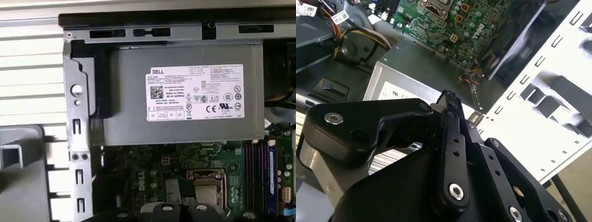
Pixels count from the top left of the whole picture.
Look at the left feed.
Exceeds 100 millimeters in width: the grey power supply at 177,94?
Answer: No
Give the true size of the grey power supply at 177,94 along its longest axis. No need to be exact.
Answer: Around 121 millimeters
